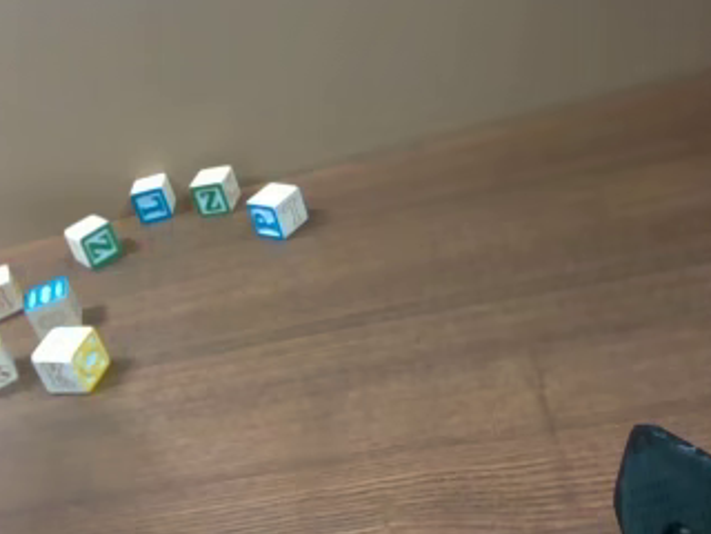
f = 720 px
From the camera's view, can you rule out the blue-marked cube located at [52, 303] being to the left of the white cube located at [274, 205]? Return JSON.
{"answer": "no"}
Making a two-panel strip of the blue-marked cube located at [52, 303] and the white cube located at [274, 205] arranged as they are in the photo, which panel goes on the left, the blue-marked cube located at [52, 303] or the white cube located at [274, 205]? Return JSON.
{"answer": "the blue-marked cube"}
